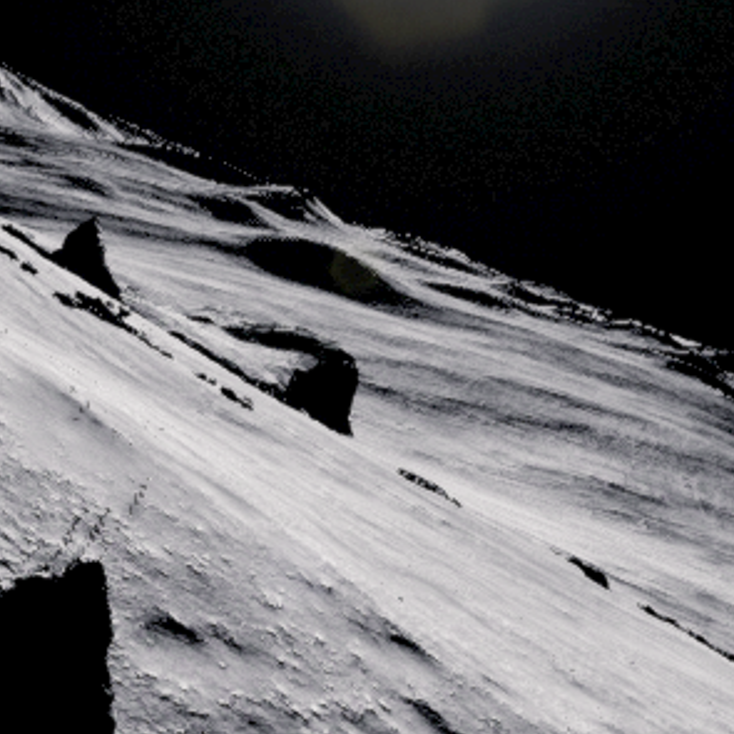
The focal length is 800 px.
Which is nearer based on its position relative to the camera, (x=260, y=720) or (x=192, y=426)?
(x=260, y=720)

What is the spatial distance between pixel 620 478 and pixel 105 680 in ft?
231

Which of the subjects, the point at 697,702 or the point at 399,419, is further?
the point at 399,419

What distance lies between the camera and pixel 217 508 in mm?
6825

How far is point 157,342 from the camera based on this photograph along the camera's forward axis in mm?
22154

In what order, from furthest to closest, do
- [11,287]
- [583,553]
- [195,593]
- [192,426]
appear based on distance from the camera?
[583,553], [11,287], [192,426], [195,593]

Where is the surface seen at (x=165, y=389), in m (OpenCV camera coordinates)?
(-3.84, 0.47, 14.92)

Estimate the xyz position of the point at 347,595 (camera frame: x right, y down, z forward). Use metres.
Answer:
(-0.19, 2.06, 7.02)

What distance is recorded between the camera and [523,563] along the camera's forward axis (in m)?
18.2

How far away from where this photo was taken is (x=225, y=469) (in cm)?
912

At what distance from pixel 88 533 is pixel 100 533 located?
118 mm

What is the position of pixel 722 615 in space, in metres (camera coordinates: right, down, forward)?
(15.04, 10.68, 34.10)

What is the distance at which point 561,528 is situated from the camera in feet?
131

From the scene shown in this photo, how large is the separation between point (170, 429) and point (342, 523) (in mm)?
3350

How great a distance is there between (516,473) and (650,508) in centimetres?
1096

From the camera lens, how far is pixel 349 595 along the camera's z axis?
706 cm

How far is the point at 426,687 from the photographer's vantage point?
638cm

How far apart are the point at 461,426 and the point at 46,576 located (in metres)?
69.6

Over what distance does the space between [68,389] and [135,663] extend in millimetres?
3615

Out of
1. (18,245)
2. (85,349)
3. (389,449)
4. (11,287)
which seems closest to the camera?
(85,349)

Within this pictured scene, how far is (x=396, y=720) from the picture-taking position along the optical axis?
5.53m

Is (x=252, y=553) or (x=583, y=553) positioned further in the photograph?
(x=583, y=553)

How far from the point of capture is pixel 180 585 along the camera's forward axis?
519cm
